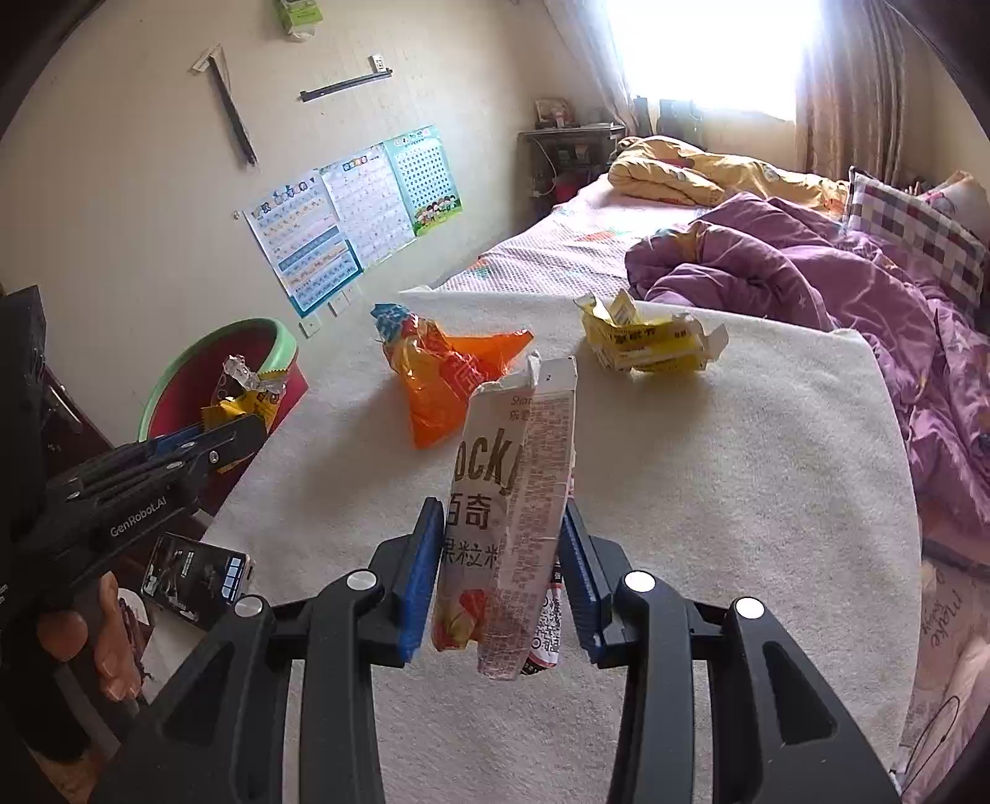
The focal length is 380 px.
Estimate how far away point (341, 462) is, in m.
0.282
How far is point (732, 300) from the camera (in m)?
0.600
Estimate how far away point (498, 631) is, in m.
0.089
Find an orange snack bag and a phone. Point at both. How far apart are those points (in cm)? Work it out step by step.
Orange snack bag: pixel (438, 367), depth ≈ 27.4 cm
Phone: pixel (193, 579), depth ≈ 21.8 cm
Difference across the image ≈ 27.0 cm
Depth difference = 27.4 - 21.8 = 5.6 cm
Distance = √(difference across the image² + depth difference²) = √(27.0² + 5.6²) = 27.6 cm
